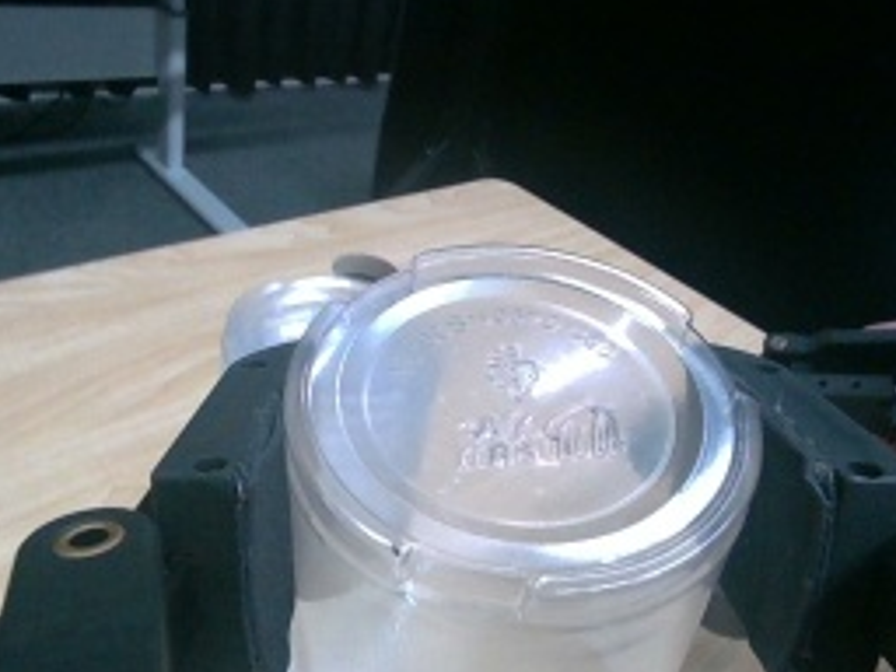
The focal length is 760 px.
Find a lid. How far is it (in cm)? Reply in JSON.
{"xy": [523, 407], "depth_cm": 9.1}
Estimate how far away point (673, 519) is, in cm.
8.0
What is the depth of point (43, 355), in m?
0.42
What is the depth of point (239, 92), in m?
2.40
